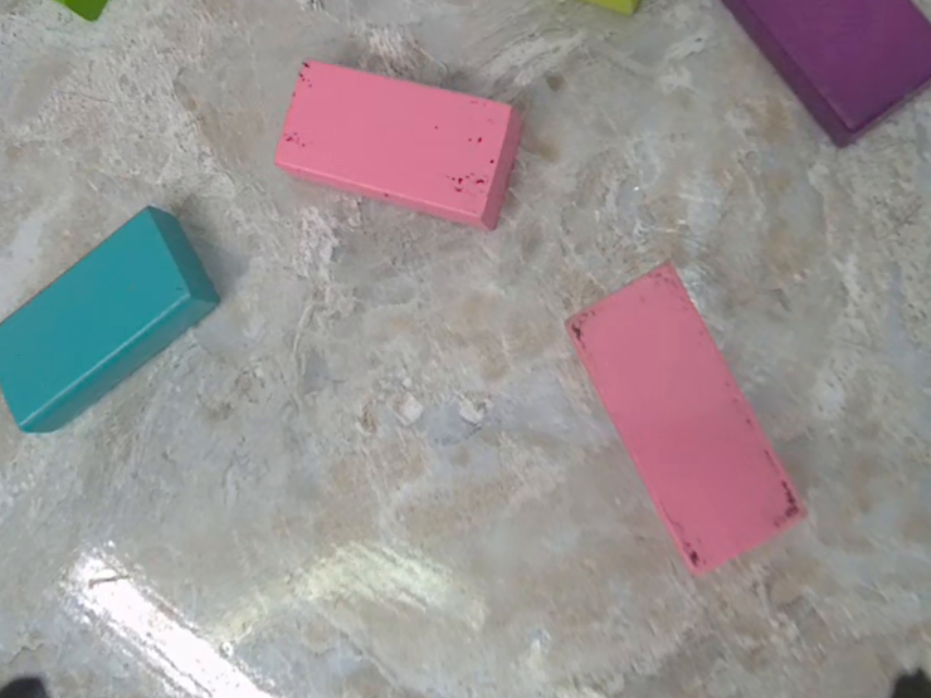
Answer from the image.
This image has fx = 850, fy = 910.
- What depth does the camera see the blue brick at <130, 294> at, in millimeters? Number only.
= 228
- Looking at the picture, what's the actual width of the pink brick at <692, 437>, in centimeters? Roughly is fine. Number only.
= 3
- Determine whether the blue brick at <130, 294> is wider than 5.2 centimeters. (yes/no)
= no
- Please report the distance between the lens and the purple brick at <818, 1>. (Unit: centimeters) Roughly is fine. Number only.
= 20
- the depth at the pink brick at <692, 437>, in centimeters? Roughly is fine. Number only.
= 19
